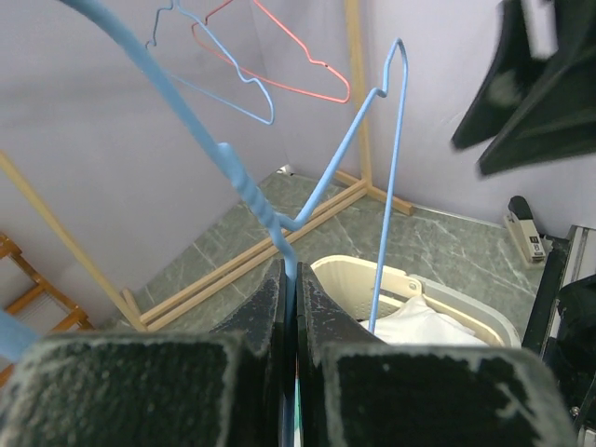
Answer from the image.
<question>Between the surface at (575,359) and the surface at (291,211), how much farther out is the latter? Give it in cm. No need to be exact.</question>
<answer>42 cm</answer>
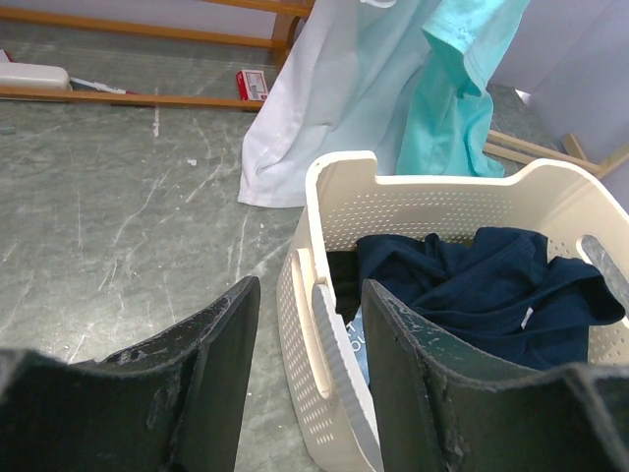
<question>Between the surface at (486,216) and the surface at (336,147), how much farther out is the latter? Give it in cm. No need to be exact.</question>
<answer>12 cm</answer>
